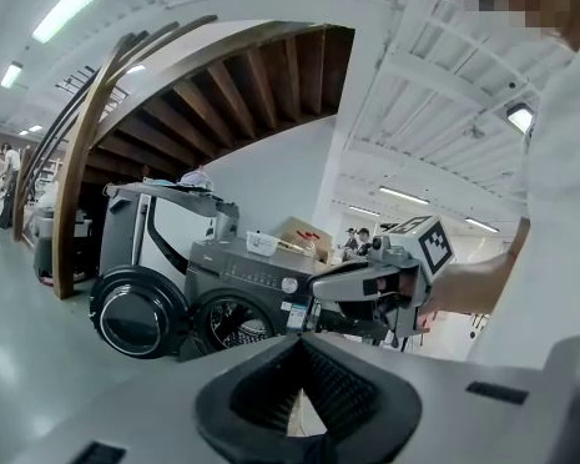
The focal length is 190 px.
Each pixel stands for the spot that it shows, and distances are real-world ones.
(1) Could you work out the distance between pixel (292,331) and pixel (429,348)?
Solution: 2.65 m.
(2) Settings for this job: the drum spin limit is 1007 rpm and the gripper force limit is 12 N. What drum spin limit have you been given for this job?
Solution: The drum spin limit is 1007 rpm.
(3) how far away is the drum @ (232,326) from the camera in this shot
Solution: 1.17 m.
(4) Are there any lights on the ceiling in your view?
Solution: Yes, there are several lights on the ceiling.
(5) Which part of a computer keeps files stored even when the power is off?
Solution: The storage drive
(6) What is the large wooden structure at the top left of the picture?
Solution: A curved staircase
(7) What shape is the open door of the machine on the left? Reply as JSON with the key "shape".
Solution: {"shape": "round"}
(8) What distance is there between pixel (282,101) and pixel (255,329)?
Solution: 2.05 m.
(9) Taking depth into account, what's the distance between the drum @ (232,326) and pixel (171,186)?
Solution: 0.99 m.
